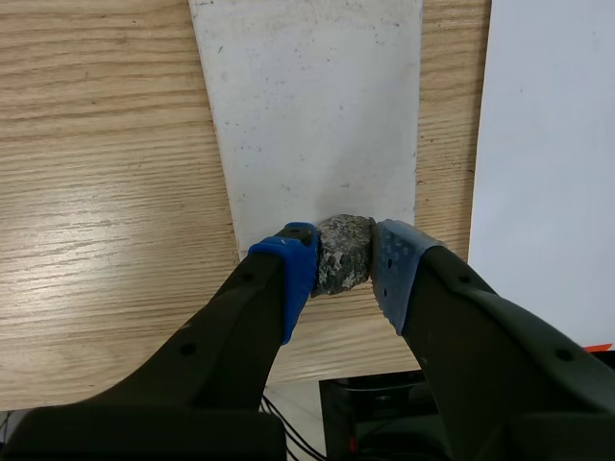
[request] Is the grey-brown mineral at (x=344, y=252) located more distant from the camera compared to the white streak plate at (x=313, y=115)? (Y/N)
[reply] Y
[request] Which is the more faraway one, the spot at pixel (x=85, y=398) or the spot at pixel (x=595, y=396)?
[reply] Given the spot at pixel (x=85, y=398) and the spot at pixel (x=595, y=396), the farther one from the lens is the spot at pixel (x=85, y=398).
[request] Please determine how far apart the white streak plate at (x=313, y=115) and the spot at pixel (x=595, y=396) are.
[reply] Between the white streak plate at (x=313, y=115) and the spot at pixel (x=595, y=396), the distance is 3.5 inches.
[request] Tell me the distance from the viewpoint to the spot at pixel (x=172, y=23).
[reply] The spot at pixel (x=172, y=23) lies at roughly 4.2 inches from the camera.
[request] What is the depth value of the spot at pixel (x=409, y=99)?
[reply] The distance from the camera to the spot at pixel (x=409, y=99) is 4.2 inches.
[request] i need the depth for the spot at pixel (x=236, y=132)
[reply] The spot at pixel (x=236, y=132) is at a depth of 4.3 inches.
